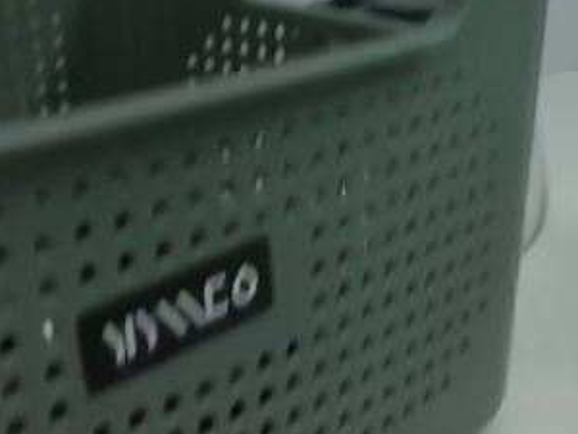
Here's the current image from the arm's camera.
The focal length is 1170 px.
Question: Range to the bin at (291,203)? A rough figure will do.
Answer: Approx. 30 cm.

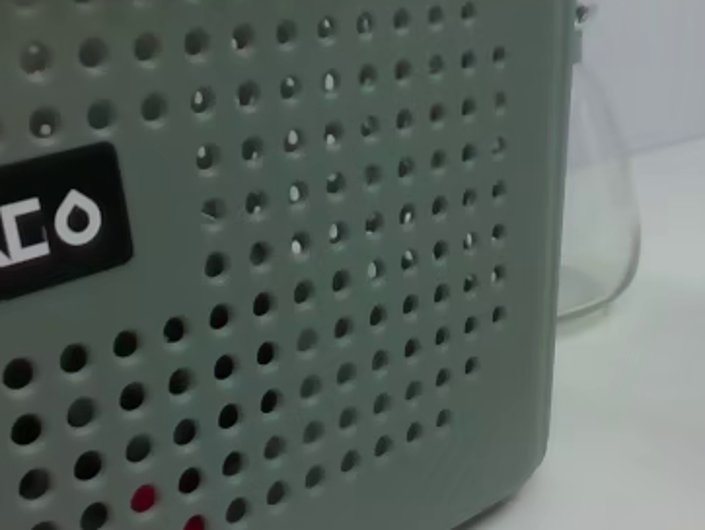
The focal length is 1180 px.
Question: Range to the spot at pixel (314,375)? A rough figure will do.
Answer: Approx. 24 cm.

